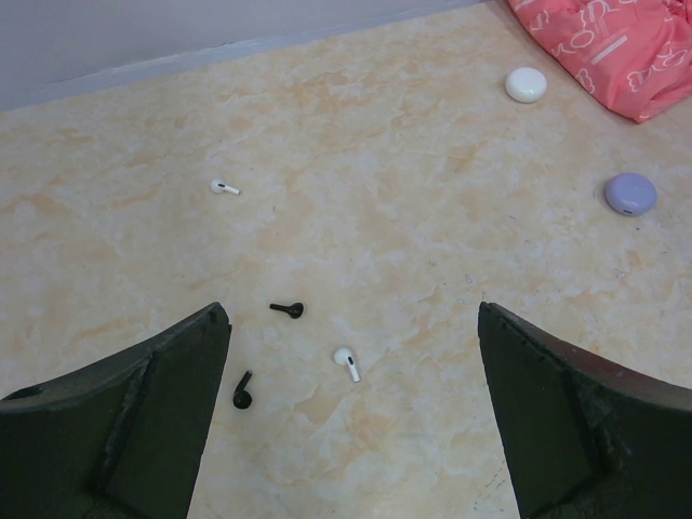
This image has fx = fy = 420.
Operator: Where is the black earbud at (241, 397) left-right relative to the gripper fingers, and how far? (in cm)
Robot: left by 9.7
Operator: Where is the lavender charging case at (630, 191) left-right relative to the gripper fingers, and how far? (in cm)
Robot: right by 29.1
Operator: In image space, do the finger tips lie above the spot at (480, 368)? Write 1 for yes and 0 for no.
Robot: 1
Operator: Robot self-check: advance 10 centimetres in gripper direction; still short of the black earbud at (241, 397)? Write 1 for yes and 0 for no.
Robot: 0
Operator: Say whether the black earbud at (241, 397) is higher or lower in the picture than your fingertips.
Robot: lower
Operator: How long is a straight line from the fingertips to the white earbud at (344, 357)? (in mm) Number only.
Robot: 238
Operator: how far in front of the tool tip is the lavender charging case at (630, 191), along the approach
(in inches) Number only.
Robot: 10.3
